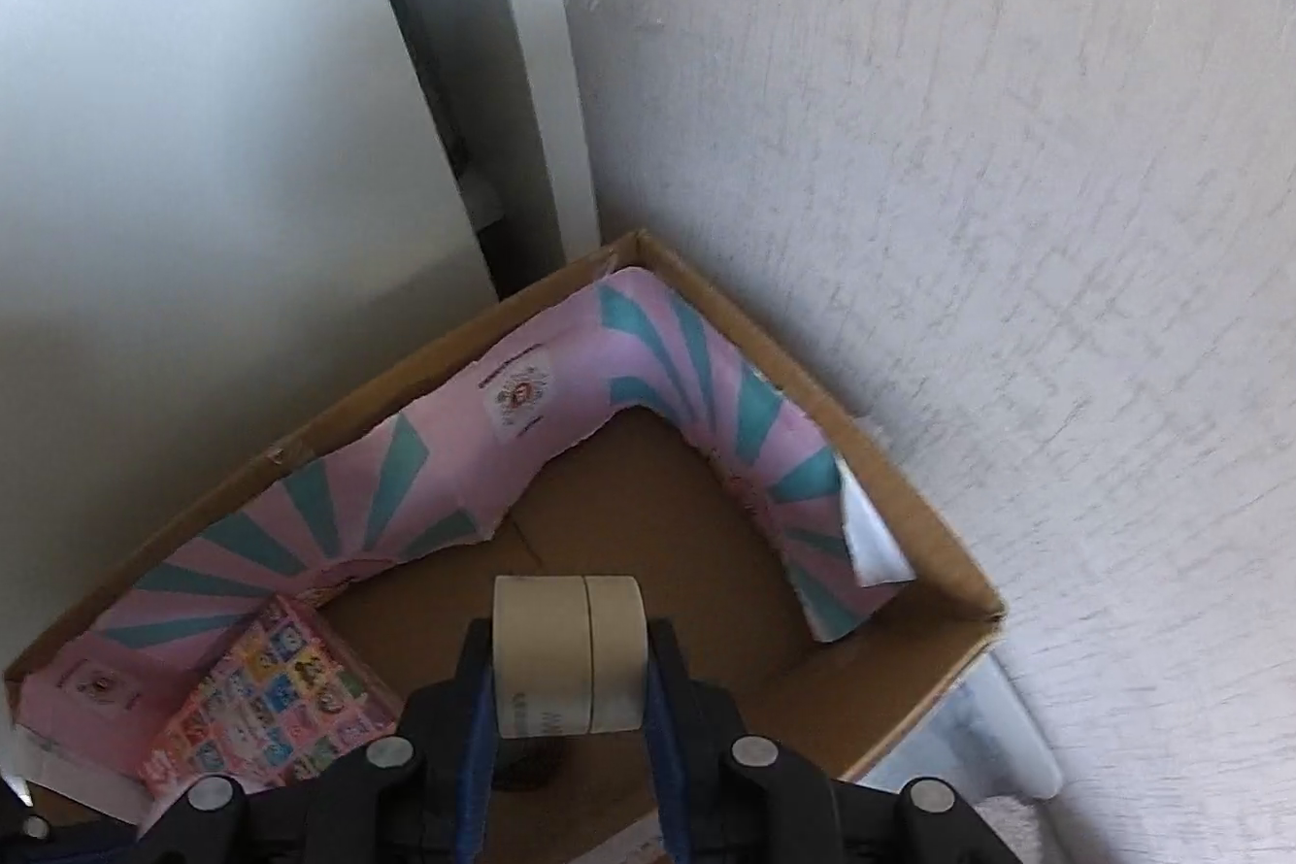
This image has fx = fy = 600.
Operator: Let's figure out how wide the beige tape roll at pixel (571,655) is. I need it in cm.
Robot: Something like 3 cm.
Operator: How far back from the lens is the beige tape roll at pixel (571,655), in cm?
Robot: Maybe 10 cm.
